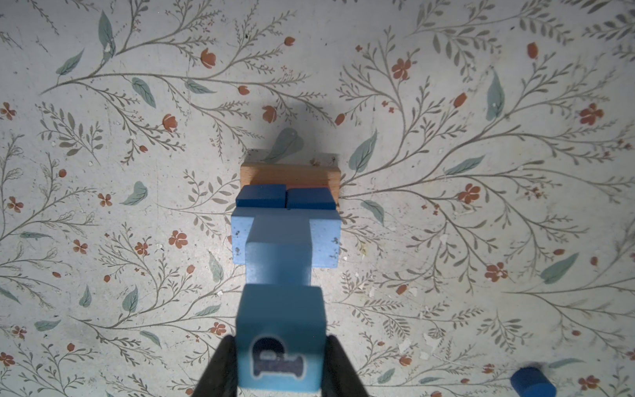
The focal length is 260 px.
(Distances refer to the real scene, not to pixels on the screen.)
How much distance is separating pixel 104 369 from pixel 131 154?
0.764ft

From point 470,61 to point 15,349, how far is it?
1.625 feet

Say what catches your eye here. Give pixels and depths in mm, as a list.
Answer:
- light blue block (279, 251): 113 mm
- light blue bar (325, 235): 146 mm

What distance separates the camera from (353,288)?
0.25 meters

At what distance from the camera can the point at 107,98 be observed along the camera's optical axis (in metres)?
0.18

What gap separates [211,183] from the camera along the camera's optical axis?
8.11 inches

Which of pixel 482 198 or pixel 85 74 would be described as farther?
pixel 482 198

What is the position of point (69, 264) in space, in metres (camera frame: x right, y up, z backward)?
(-0.233, -0.058, -0.216)

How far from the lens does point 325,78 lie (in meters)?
0.19

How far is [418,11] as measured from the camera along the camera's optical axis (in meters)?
0.18

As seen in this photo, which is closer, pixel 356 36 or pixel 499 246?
pixel 356 36

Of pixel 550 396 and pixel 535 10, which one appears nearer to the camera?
pixel 535 10

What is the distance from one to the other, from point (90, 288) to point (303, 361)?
0.26 meters

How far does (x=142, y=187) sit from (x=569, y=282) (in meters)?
0.37

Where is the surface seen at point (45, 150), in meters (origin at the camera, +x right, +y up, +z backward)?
(-0.222, 0.037, -0.185)

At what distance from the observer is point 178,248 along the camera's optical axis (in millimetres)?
221

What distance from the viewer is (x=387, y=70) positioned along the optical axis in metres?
0.19

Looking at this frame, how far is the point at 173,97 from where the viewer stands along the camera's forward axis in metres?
0.18
